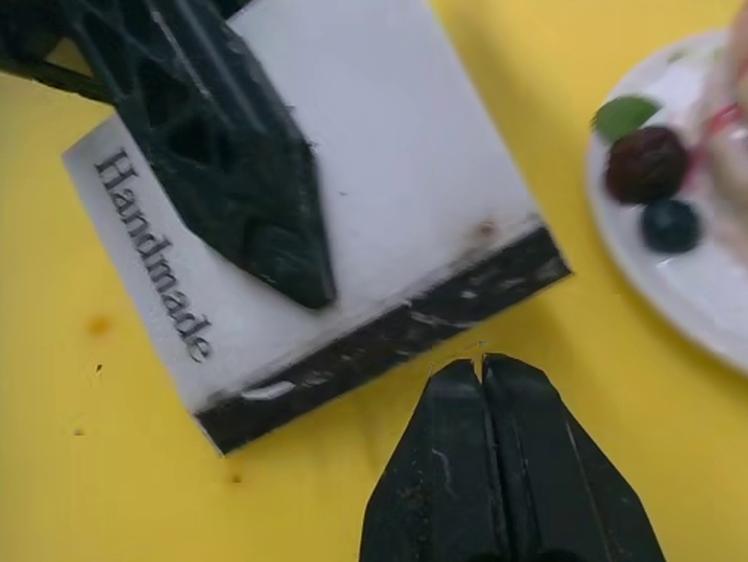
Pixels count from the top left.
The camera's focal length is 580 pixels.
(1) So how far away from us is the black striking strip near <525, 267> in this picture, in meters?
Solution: 0.098 meters
